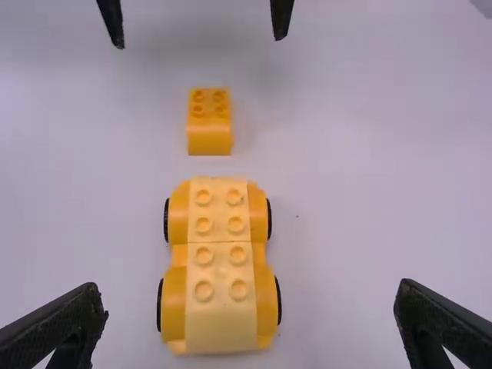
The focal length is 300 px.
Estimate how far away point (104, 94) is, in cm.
24.6
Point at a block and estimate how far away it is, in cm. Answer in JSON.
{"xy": [209, 123], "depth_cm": 21.2}
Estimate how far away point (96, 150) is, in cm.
21.6
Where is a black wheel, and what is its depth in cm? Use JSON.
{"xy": [279, 299], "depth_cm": 14.7}
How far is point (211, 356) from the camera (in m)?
0.15
